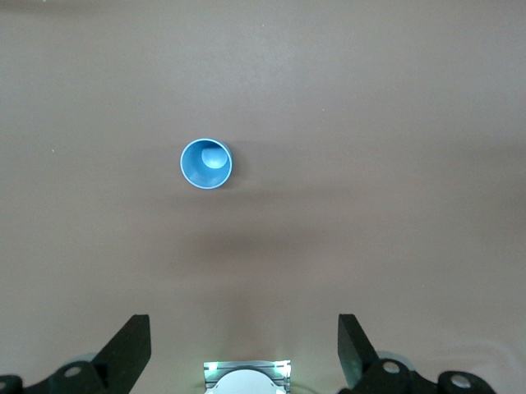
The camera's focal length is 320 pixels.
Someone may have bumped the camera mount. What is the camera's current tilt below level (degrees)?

75

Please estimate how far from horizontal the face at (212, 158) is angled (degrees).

2

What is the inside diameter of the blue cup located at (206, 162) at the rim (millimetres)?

73

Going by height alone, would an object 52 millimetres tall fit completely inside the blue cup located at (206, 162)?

Yes.

